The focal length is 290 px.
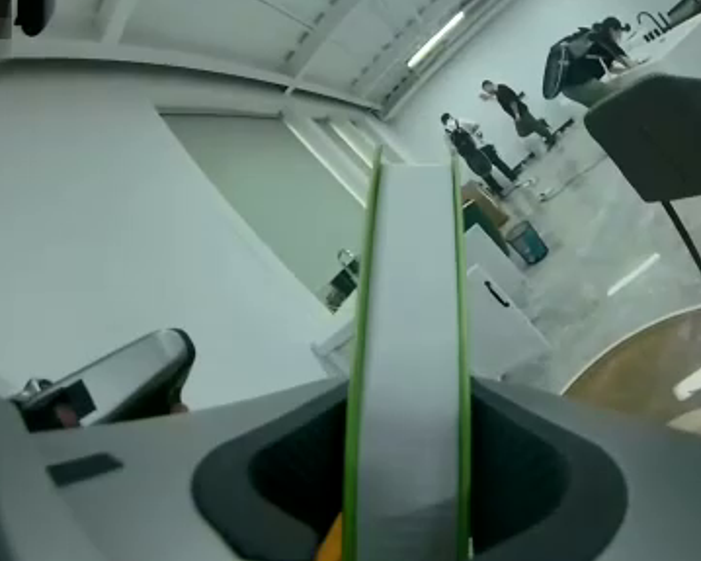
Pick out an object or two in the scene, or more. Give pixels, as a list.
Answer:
- book (409, 331)

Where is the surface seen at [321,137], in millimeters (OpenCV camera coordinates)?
(-339, -1427, 2782)

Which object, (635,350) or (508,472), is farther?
(635,350)

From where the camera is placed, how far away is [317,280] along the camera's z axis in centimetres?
186.1

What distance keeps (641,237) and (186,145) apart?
9.061ft

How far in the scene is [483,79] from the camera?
3.650m

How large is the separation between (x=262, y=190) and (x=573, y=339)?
2081 mm

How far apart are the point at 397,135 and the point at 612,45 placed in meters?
3.735

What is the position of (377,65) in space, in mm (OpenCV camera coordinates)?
(281, -3127, 3597)

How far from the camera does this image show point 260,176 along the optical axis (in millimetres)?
2084

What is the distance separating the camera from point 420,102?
13.991ft

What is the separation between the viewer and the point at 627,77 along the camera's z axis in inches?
48.63

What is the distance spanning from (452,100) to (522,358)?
4582 mm

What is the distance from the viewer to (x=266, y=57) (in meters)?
2.311

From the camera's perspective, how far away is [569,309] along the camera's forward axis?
1.237 m

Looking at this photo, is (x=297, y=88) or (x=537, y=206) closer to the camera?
(x=537, y=206)

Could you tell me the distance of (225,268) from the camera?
4.094 feet
